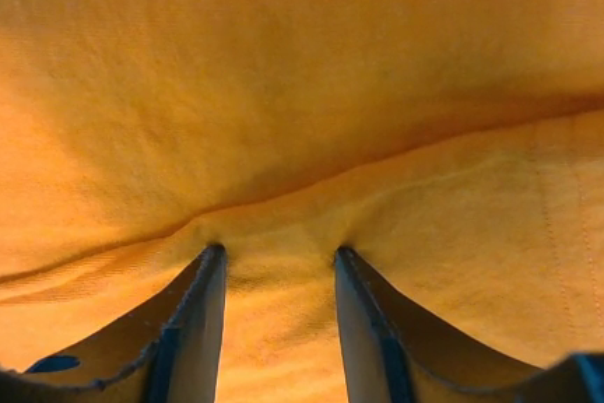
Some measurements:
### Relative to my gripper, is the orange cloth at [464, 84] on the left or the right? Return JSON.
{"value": "right"}

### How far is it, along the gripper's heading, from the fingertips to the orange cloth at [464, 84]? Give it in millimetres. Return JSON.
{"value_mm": 8}

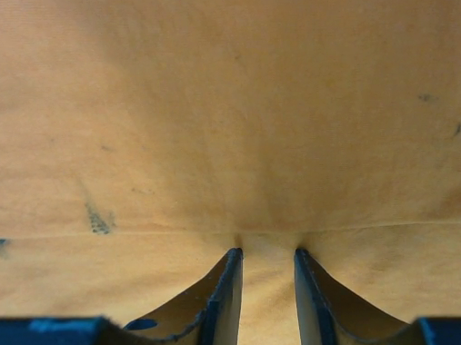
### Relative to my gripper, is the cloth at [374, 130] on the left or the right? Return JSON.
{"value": "right"}

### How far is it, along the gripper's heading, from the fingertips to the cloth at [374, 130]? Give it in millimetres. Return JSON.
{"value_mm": 8}

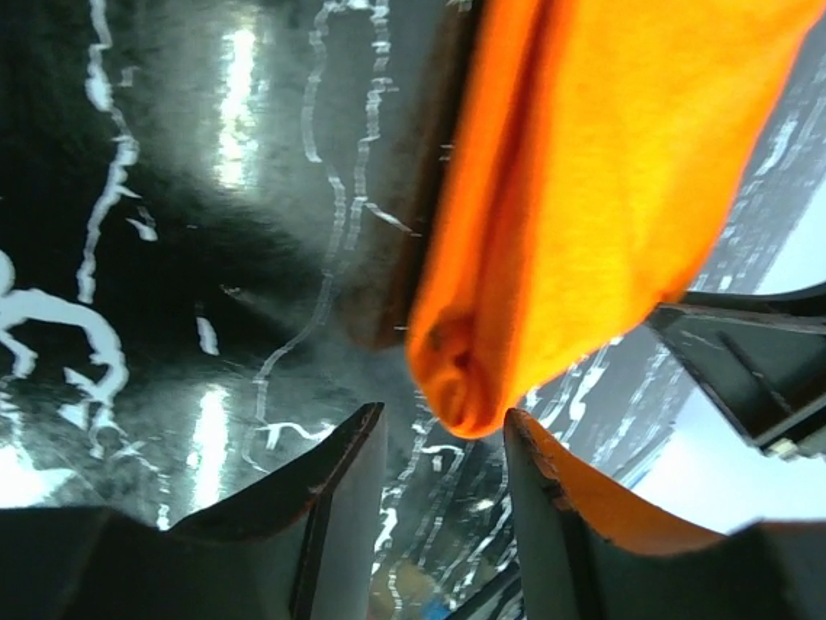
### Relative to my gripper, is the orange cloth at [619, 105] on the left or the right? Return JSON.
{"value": "right"}

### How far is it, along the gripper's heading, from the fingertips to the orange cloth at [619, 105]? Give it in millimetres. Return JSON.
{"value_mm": 67}

